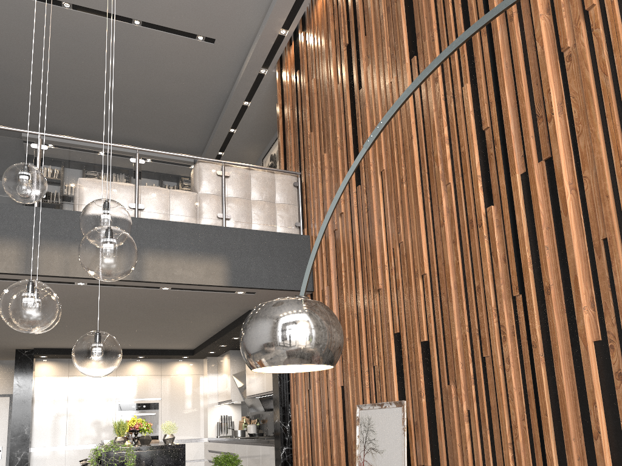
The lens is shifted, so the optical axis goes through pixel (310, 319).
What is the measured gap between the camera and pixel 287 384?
597 cm

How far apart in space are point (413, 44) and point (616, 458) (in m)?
3.14

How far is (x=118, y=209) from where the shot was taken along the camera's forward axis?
8.26 feet

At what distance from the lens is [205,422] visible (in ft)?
30.5

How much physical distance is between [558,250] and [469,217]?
0.71 meters

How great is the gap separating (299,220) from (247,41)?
2.58 m

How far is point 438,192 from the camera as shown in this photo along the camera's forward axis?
3555 millimetres

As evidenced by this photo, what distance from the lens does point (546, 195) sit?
2747mm

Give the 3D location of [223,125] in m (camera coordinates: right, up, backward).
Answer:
(-1.30, 2.90, -7.94)

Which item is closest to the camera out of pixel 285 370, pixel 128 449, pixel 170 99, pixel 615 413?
pixel 285 370

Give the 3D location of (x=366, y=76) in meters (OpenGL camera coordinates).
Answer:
(0.48, 2.08, -4.56)

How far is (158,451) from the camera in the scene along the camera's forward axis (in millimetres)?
6046

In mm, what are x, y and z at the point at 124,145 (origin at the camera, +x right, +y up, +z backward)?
(-1758, 1640, -5020)

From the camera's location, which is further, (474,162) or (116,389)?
(116,389)

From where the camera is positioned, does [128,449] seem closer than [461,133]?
No

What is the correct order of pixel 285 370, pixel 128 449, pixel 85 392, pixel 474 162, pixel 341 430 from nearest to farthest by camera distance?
pixel 285 370
pixel 474 162
pixel 128 449
pixel 341 430
pixel 85 392

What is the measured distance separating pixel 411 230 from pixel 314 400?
221 cm

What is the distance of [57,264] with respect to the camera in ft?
14.8

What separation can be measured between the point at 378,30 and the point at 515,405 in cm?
328

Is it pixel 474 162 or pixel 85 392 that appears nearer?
pixel 474 162

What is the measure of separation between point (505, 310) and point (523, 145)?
2.98ft

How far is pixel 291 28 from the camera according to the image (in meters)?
6.05

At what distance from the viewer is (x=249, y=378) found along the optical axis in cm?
761
